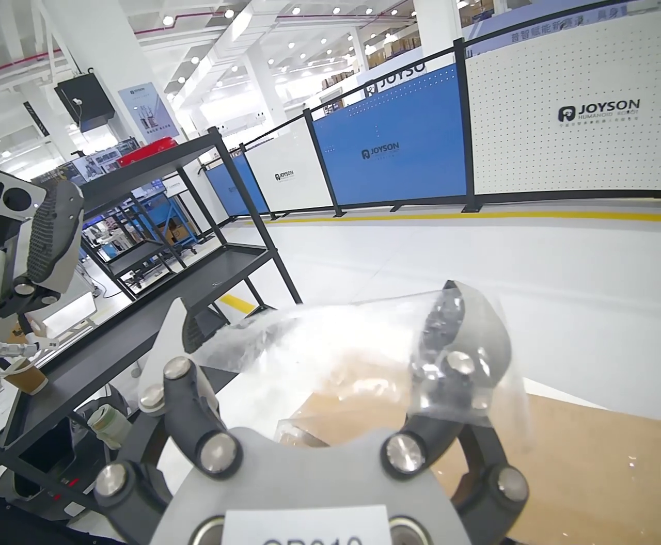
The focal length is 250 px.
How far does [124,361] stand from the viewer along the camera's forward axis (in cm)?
52.2

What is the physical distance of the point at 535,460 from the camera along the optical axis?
16.3 centimetres

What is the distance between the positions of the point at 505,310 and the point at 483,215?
107.0cm

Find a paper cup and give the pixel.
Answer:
(26, 377)

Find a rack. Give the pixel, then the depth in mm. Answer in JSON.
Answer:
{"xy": [207, 268], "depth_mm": 821}

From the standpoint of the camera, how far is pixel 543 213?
166.9cm

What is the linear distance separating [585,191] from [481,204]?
0.68 meters

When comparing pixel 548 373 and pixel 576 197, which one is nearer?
pixel 548 373

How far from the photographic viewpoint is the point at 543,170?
64.64 inches

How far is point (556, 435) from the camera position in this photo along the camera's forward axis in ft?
0.56

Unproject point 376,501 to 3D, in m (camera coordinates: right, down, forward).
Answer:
(0.012, 0.050, 0.052)

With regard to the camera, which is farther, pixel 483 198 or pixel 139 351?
pixel 483 198

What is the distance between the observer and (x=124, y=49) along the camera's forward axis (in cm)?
211.8

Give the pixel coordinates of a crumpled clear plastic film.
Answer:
(331, 335)

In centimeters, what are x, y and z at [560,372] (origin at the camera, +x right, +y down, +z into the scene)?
(86.8, 37.8, 84.5)

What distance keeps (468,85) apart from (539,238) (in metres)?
1.15

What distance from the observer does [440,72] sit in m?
1.70

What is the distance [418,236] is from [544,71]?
50.37 inches

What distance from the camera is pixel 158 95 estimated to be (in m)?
2.38

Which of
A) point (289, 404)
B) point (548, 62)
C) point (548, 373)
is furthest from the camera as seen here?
point (548, 62)
